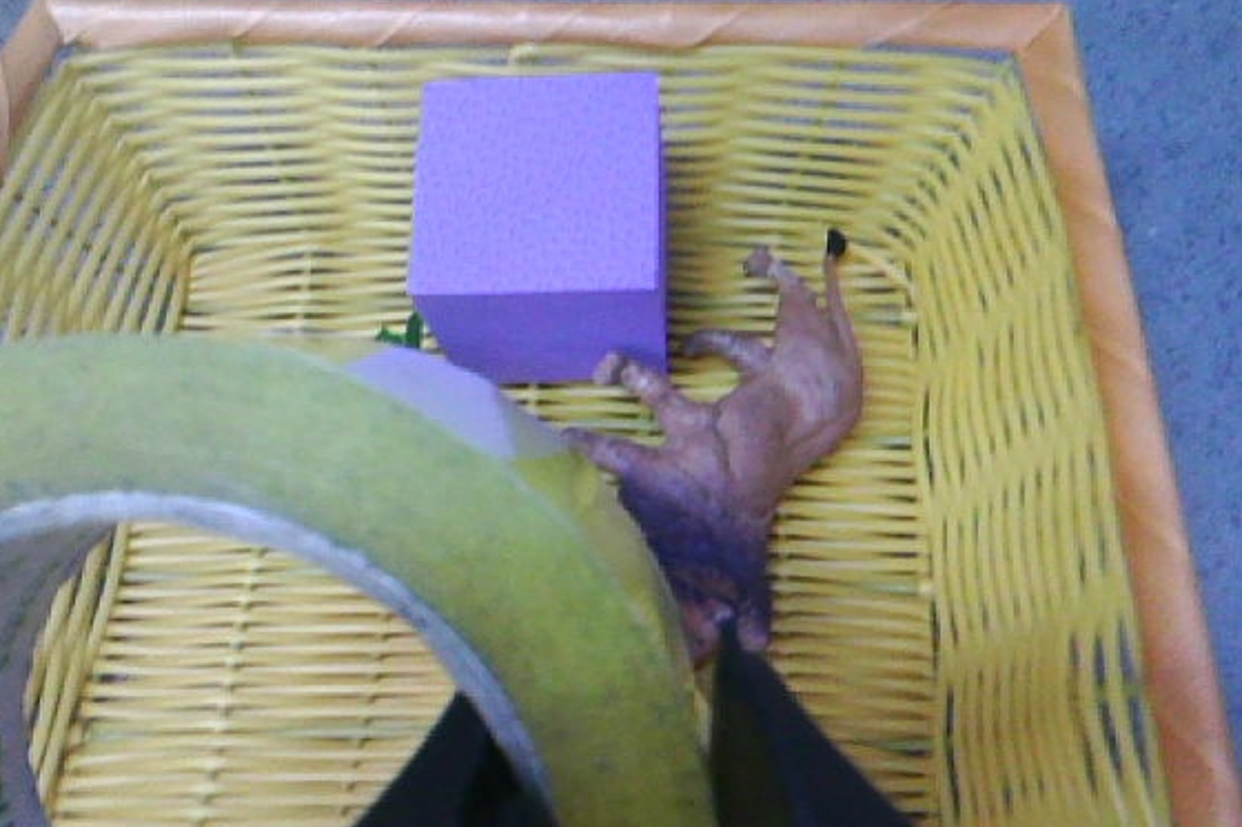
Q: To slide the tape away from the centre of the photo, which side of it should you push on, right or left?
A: Right.
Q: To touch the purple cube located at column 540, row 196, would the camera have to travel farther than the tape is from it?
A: Yes.
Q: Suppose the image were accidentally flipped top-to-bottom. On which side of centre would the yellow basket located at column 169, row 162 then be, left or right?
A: Left.
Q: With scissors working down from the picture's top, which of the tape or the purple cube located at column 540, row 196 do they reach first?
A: The purple cube.
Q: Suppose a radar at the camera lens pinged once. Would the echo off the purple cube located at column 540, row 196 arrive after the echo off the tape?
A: Yes.
